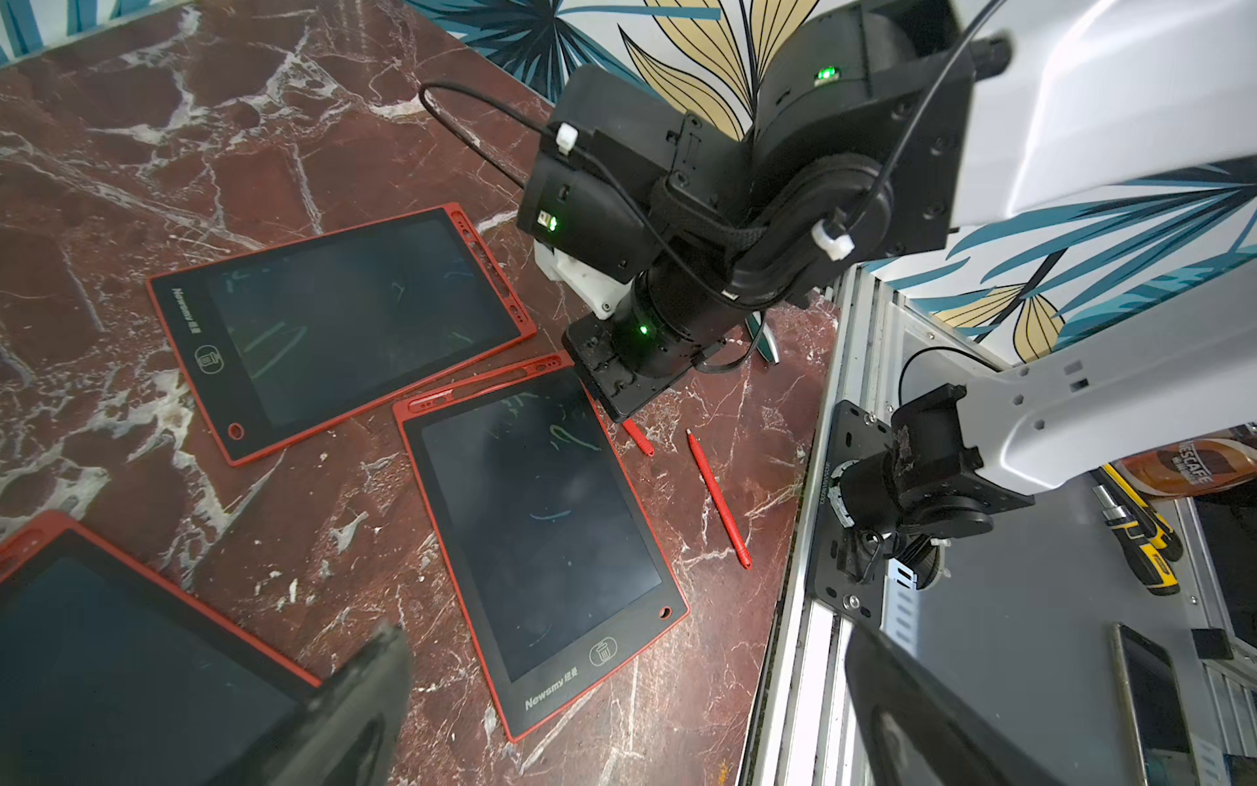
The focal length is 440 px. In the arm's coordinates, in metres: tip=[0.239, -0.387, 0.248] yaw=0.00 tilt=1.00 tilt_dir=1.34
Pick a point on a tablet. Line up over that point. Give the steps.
Tablet: pixel (308, 329)
Going straight down, the gripper lands at: (507, 641)
Error right in the image ≈ -0.166 m
Error up in the image ≈ 0.189 m
Image right, in the arm's axes = (cos(yaw), sin(yaw)) = (cos(0.00), sin(0.00)) = (1.000, 0.000)
Image up, in the arm's axes = (-sin(yaw), cos(yaw)) = (0.000, 1.000)
Move = error right × image right + error up × image up = -0.166 × (1.000, 0.000) + 0.189 × (0.000, 1.000) = (-0.166, 0.189) m
New position = tip + move = (0.239, -0.387) + (-0.166, 0.189) = (0.073, -0.198) m
Length of the move = √((-0.166)² + 0.189²) = 0.252 m
Lined up before moving (within 0.02 m)? 0.252 ≥ 0.02, so no
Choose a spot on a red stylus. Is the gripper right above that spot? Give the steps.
Red stylus: pixel (696, 449)
Going straight down, the gripper lands at: (507, 641)
Error right in the image ≈ 0.147 m
Error up in the image ≈ 0.141 m
Image right, in the arm's axes = (cos(yaw), sin(yaw)) = (cos(0.00), sin(0.00)) = (1.000, 0.000)
Image up, in the arm's axes = (-sin(yaw), cos(yaw)) = (0.000, 1.000)
Move = error right × image right + error up × image up = 0.147 × (1.000, 0.000) + 0.141 × (0.000, 1.000) = (0.147, 0.141) m
New position = tip + move = (0.239, -0.387) + (0.147, 0.141) = (0.386, -0.246) m
Length of the move = √(0.147² + 0.141²) = 0.204 m
Lined up (within 0.02 m)? 0.204 ≥ 0.02, so no
